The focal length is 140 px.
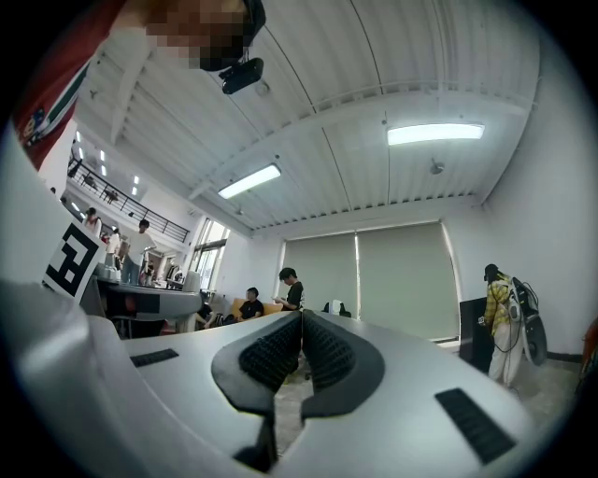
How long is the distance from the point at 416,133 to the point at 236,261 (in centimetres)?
505.4

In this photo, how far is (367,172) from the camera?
81.77 inches

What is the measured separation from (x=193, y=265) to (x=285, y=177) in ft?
23.80

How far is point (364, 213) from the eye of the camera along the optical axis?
115.25 inches

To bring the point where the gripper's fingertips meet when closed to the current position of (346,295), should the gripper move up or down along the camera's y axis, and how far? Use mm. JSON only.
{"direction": "down", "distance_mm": 1091}

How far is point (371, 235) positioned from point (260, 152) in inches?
107.92

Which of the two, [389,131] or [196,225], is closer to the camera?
[389,131]

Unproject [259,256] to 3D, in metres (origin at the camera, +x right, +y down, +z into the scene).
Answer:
(-1.241, 0.443, 3.972)

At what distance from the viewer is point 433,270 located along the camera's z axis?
2.15 metres

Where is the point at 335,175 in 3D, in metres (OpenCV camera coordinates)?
(0.571, -1.121, 2.233)

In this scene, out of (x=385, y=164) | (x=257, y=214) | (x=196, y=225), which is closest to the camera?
(x=385, y=164)

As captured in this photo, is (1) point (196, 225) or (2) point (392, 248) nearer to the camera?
(2) point (392, 248)

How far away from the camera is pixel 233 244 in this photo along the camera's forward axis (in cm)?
477.6

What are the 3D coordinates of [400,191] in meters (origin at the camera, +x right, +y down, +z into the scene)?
(1.889, -0.949, 2.322)

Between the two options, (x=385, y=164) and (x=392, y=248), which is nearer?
(x=385, y=164)

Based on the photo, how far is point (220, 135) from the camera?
1.65m

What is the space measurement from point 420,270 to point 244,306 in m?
3.92

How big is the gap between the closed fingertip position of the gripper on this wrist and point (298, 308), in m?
2.08

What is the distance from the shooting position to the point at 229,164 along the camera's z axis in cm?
206.2

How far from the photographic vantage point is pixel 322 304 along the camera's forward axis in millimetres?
2905

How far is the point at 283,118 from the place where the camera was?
4.769ft

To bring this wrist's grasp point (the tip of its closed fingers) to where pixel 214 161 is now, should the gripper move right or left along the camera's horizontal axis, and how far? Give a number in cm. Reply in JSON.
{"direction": "left", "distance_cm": 154.7}

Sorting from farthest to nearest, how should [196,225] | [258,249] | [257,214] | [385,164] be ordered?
[196,225] → [258,249] → [257,214] → [385,164]

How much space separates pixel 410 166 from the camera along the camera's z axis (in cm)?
179.0

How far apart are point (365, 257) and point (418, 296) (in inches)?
51.97

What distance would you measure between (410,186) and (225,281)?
555.1cm

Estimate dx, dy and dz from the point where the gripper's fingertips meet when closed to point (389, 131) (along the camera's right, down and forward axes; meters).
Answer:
(0.904, -1.189, 0.996)
